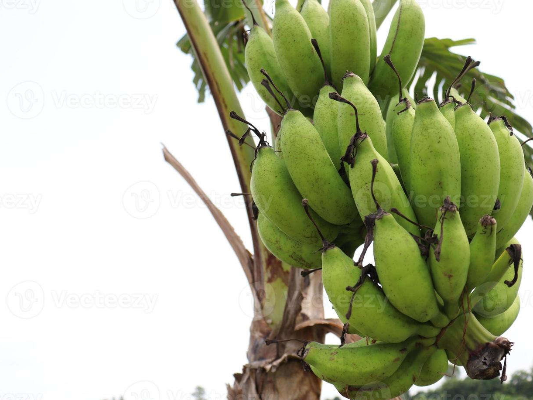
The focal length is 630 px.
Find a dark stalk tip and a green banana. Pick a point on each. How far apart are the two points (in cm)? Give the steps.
Dark stalk tip: pixel (276, 88), depth: about 58.2 cm
Green banana: pixel (376, 182), depth: about 51.0 cm
Difference in the image plane: about 12.3 cm
Depth difference = 58.2 - 51.0 = 7.2 cm
Distance = sqrt(difference in the image plane^2 + depth difference^2) = sqrt(12.3^2 + 7.2^2) = 14.3 cm
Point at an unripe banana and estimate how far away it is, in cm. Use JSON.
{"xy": [476, 166], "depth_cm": 51.8}
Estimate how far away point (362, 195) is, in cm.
51.3
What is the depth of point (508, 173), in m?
0.542
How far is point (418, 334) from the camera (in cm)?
52.0
